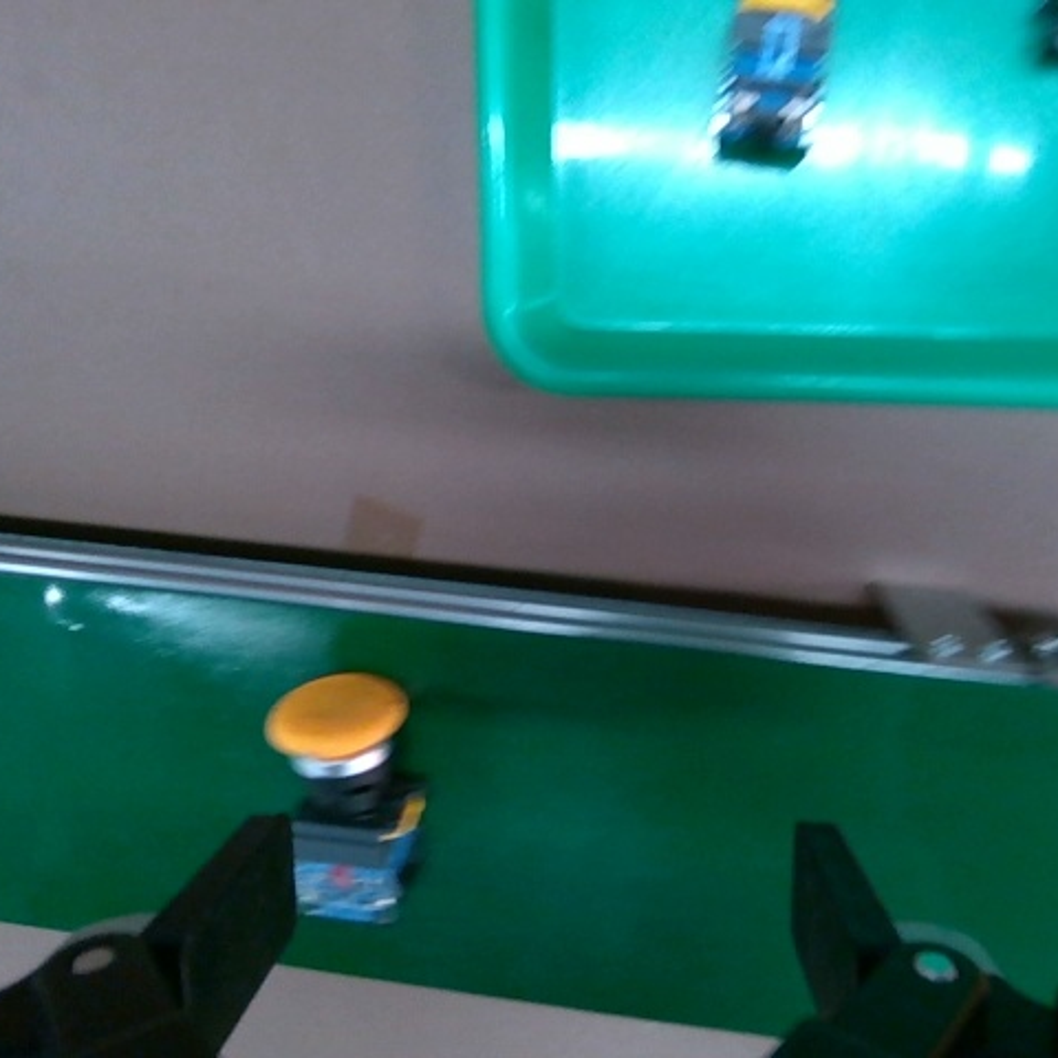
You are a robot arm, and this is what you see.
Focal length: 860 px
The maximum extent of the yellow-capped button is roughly 4.2 centimetres.
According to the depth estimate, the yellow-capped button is 26.5 centimetres from the camera.
